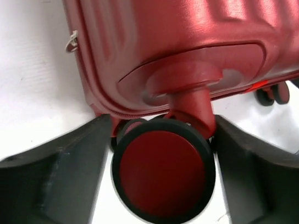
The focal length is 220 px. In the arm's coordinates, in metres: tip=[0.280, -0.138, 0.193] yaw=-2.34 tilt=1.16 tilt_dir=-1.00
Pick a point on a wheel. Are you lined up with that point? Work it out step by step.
Wheel: at (163, 174)
Going straight down, the gripper lands at: (160, 118)
Offset right in the picture ~ -0.012 m
Offset up in the picture ~ -0.032 m
Picture right, in the arm's axes = (cos(yaw), sin(yaw)) = (cos(-2.34), sin(-2.34)) = (-0.696, -0.718)
Picture up, in the arm's axes = (-sin(yaw), cos(yaw)) = (0.718, -0.696)
Move = offset right * picture right + offset up * picture up = -0.012 * (-0.696, -0.718) + (-0.032) * (0.718, -0.696) = (-0.015, 0.031) m
Target = tip + move = (0.280, -0.138) + (-0.015, 0.031) = (0.265, -0.107) m
Distance to move = sqrt((-0.015)**2 + 0.031**2) = 0.034 m
Lined up (within 0.02 m)? 0.034 >= 0.02, so no
